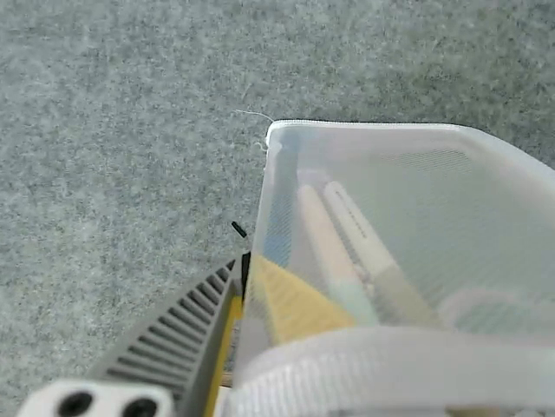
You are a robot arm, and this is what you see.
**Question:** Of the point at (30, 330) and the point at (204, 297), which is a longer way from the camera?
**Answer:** point at (30, 330)

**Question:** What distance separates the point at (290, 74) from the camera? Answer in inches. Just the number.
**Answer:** 9.9

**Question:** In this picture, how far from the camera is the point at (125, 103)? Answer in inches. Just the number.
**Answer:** 9.7

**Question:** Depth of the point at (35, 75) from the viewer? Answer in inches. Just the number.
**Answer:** 9.5

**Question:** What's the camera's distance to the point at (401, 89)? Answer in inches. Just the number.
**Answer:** 10.2

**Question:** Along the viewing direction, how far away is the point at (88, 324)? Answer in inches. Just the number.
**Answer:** 10.3

